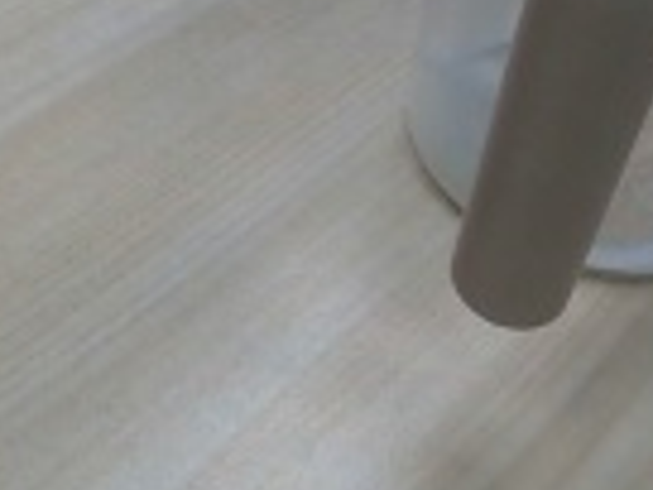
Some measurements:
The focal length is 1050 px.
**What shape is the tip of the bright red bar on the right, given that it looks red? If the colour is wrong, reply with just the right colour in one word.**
Brown

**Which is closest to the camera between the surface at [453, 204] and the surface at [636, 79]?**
surface at [636, 79]

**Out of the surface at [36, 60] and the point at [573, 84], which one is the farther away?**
surface at [36, 60]

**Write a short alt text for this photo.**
A brown rounded bar hangs in front of a pale, round-based object on a light wood-grain surface.

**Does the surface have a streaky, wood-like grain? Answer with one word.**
Yes

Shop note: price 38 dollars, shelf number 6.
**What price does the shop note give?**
38 dollars

